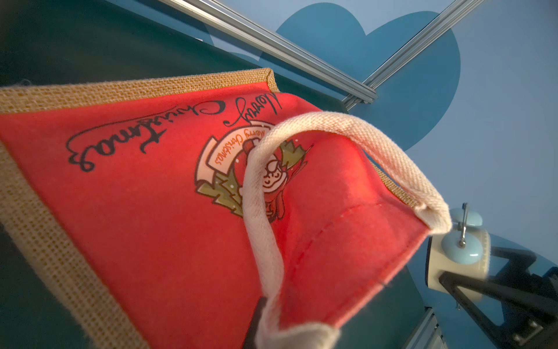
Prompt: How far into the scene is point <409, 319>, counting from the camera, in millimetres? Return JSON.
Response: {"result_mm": 521}

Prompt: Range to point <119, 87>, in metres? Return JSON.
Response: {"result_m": 0.169}

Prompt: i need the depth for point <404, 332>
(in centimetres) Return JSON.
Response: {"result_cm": 48.8}

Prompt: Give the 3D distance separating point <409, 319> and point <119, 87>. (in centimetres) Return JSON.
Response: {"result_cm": 74.1}

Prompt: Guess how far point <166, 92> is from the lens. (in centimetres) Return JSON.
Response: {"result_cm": 18.8}

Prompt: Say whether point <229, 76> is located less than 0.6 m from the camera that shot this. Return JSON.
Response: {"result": true}

